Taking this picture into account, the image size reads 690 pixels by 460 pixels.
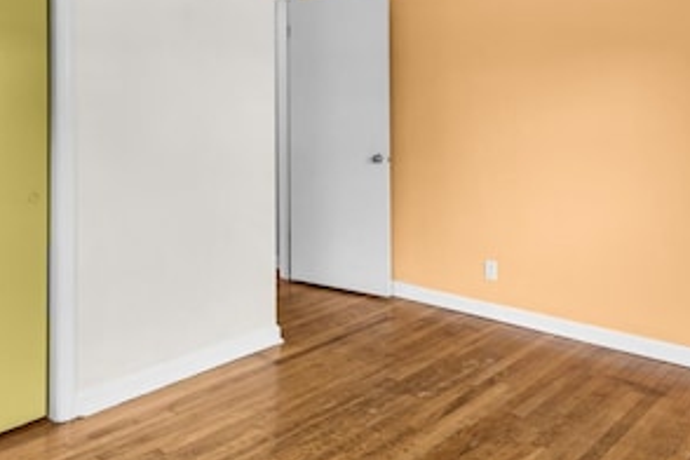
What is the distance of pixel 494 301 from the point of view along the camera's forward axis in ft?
15.4

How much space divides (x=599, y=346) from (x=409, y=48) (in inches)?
86.2

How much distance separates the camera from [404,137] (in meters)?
4.92

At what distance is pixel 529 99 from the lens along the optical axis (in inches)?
172

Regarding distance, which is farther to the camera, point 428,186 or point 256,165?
point 428,186

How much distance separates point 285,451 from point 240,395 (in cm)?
57

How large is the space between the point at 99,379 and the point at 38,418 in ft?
0.98

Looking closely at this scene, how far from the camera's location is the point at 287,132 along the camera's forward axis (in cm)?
532

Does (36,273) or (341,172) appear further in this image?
(341,172)

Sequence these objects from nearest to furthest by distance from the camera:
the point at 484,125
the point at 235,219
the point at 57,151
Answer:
the point at 57,151
the point at 235,219
the point at 484,125

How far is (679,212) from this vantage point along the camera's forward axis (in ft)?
13.0

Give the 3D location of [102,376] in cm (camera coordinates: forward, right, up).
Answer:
(319, -112, -66)

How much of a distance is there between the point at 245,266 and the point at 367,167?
4.66 feet

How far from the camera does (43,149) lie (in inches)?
112

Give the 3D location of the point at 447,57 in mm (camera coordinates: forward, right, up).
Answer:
(4646, 669, 1168)

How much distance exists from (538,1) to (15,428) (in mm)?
3633

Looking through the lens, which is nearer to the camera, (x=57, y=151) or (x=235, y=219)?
(x=57, y=151)

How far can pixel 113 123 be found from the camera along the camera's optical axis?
3.07 m

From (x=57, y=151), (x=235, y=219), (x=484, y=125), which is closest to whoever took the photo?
(x=57, y=151)

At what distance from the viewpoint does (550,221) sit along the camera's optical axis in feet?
14.4

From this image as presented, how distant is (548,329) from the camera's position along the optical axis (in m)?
4.49

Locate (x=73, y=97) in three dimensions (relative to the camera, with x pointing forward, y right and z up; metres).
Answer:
(2.89, -1.20, 0.58)

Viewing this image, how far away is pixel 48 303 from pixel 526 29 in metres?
3.16
